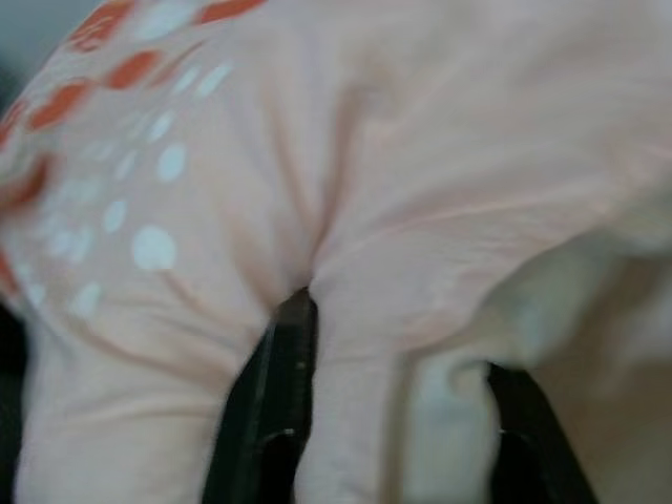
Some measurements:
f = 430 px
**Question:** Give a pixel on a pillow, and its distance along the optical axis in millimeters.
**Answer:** (356, 264), 82 mm

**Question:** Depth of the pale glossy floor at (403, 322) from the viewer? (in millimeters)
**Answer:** No pale glossy floor in view, so I can't say.

